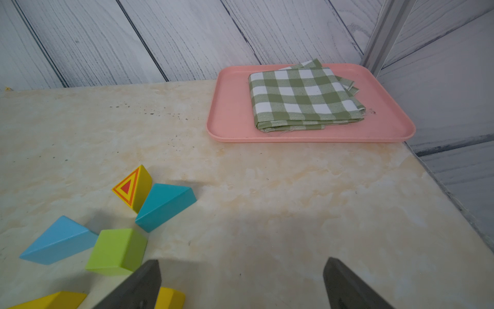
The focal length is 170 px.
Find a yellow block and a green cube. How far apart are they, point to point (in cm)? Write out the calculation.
Yellow block: at (132, 189), depth ≈ 17.8 cm
Green cube: at (115, 259), depth ≈ 13.9 cm
Difference across the image ≈ 4.8 cm
Depth difference = 17.8 - 13.9 = 3.9 cm
Total distance = √(difference across the image² + depth difference²) = √(4.8² + 3.9²) = 6.2 cm
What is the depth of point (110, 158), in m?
0.24
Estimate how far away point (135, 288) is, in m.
0.07
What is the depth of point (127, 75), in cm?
38.7
